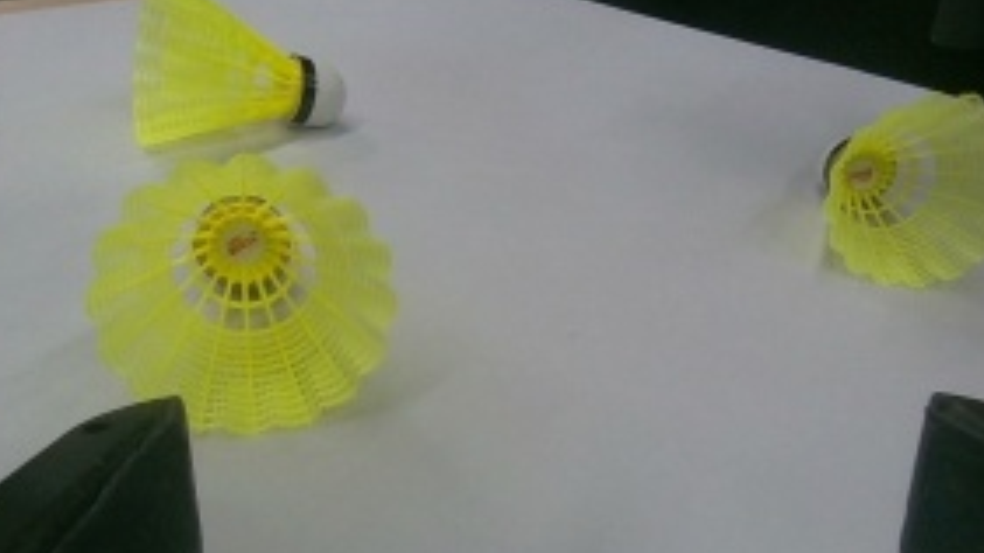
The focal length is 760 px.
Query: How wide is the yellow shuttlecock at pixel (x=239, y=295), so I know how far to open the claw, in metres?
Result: Around 0.065 m
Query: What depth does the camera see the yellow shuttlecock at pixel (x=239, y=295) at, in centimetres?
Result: Around 20.9 cm
